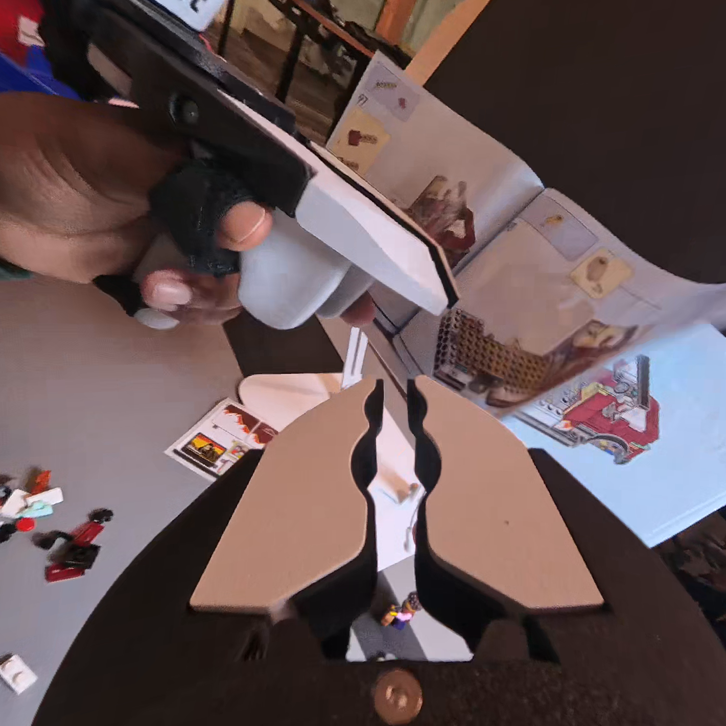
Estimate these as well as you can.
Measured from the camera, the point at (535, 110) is 26.8 cm away.
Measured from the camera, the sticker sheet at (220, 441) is 35.7 cm away.
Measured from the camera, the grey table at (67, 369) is 34.9 cm away.
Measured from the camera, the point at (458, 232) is 26.8 cm away.
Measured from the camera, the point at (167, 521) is 28.8 cm away.
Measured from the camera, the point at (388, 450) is 43.1 cm away.
